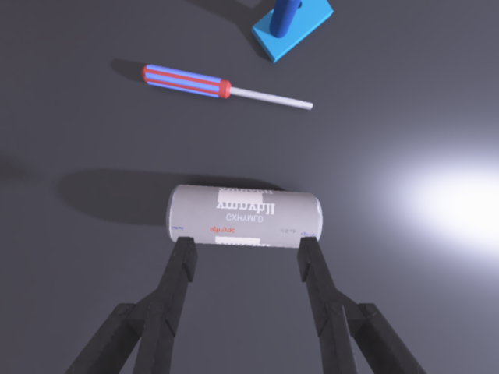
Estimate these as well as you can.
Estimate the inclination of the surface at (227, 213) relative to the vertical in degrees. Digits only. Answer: 70
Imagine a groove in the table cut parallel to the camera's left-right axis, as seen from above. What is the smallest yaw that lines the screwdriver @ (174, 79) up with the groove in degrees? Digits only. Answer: 10
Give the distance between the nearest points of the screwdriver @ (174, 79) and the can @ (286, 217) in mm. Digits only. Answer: 82
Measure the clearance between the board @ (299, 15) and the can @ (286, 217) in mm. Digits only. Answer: 123
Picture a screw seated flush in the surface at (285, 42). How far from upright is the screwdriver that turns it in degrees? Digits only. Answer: 0
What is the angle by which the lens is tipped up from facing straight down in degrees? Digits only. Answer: 10
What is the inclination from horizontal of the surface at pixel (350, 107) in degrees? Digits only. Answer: 0
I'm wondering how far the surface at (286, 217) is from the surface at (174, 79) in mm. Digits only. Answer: 157
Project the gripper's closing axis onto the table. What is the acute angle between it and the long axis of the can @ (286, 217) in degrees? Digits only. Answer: 4
